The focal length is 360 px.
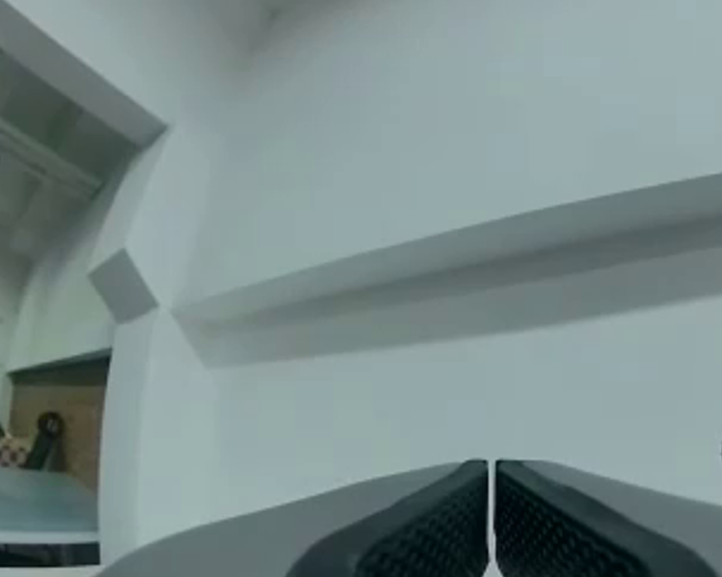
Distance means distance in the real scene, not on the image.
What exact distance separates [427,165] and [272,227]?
1.412 feet

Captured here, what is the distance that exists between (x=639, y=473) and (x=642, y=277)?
0.328m

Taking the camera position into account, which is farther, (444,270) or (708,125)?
(444,270)

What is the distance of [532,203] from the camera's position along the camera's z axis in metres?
0.511

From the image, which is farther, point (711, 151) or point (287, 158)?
point (287, 158)

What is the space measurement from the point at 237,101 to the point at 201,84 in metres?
0.154

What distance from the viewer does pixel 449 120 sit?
2.238ft

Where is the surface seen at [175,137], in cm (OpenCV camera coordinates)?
(-66.2, -50.2, 121.6)

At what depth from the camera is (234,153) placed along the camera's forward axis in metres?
1.221

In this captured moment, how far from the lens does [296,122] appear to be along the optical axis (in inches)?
41.10

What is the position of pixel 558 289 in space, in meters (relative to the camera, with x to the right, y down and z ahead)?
(0.344, 0.003, 0.567)

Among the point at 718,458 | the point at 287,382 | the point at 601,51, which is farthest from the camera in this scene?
the point at 287,382

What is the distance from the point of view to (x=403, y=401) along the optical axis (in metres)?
0.701

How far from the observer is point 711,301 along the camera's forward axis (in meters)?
0.390

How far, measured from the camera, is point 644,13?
0.468m

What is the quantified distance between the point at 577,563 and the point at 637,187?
541 millimetres

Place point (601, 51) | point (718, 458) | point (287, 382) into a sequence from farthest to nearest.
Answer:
1. point (287, 382)
2. point (601, 51)
3. point (718, 458)

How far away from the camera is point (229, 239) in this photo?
1032mm

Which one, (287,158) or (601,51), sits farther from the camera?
(287,158)

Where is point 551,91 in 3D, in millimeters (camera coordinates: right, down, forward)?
(331, -377, 551)

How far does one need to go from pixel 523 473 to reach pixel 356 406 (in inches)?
28.10

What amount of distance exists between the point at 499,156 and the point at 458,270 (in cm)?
24.1

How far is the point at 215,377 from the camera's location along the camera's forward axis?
3.694 ft
